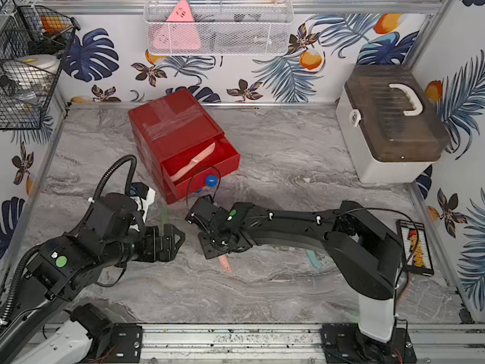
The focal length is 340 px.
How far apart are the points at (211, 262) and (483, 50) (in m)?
0.855
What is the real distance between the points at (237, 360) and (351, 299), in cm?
31.4
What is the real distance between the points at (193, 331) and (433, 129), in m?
0.842
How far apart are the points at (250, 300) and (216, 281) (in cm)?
9.3
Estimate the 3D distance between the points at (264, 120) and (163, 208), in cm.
48.0
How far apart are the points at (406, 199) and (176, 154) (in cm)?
71.0
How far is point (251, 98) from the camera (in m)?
1.265
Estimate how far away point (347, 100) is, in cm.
108.5
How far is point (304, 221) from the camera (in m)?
0.552
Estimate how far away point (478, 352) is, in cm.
75.6
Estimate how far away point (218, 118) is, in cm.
119.9
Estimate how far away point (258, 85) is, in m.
1.216
